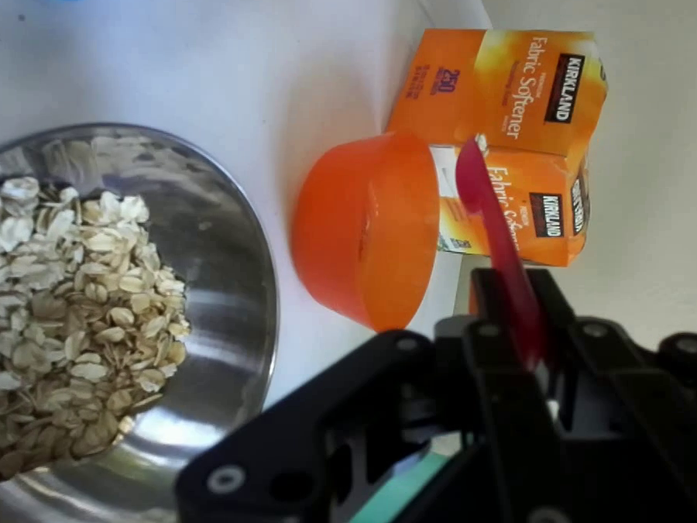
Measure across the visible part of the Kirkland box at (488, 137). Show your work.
Actual span ≈ 13.3 cm
Opposite edges: (390, 124), (587, 151)
Span in pixels = √((587 - 390)² + (151 - 124)²) = 199 px
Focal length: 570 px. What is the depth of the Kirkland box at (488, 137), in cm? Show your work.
Distance = focal length × actual span / span in pixels = 570 × 13.3 / 199 = 38.1 cm
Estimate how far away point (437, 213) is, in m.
0.376
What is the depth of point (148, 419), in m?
0.195
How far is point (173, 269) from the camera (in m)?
0.200
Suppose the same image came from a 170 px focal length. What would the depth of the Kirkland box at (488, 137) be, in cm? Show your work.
Distance = focal length × actual span / span in pixels = 170 × 13.3 / 199 = 11.4 cm
